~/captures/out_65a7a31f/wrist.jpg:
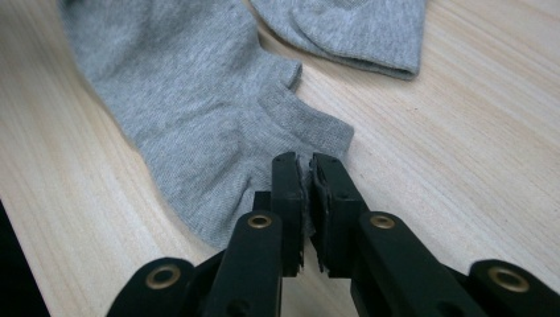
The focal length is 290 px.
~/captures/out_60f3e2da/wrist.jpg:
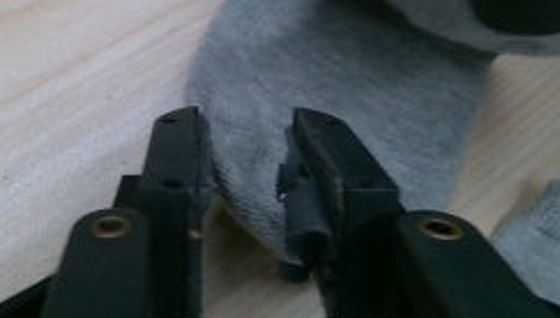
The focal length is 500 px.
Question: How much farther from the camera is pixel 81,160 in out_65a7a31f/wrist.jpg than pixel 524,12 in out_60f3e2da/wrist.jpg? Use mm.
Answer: 37 mm

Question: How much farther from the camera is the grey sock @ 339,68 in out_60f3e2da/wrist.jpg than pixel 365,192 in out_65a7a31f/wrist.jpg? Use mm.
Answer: 23 mm

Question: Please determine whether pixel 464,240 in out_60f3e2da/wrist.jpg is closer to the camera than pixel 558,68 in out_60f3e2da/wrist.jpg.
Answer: yes

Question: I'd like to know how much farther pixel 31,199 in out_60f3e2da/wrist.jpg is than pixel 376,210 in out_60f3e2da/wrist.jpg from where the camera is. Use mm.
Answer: 35 mm

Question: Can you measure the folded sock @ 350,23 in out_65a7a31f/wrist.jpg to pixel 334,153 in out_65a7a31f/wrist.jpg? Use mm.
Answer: 74 mm

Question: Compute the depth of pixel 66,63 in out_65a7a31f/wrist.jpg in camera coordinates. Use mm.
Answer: 153 mm

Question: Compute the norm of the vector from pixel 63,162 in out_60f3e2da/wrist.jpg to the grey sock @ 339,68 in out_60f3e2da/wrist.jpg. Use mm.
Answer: 76 mm

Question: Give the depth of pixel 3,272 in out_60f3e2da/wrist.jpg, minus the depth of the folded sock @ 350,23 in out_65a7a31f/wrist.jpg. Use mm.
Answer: -33 mm

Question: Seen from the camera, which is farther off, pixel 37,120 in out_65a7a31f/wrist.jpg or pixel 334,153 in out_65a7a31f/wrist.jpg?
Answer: pixel 37,120 in out_65a7a31f/wrist.jpg

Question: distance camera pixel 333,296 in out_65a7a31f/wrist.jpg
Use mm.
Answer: 100 mm

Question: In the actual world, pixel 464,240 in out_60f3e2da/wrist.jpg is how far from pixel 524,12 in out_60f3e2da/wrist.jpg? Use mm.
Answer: 45 mm

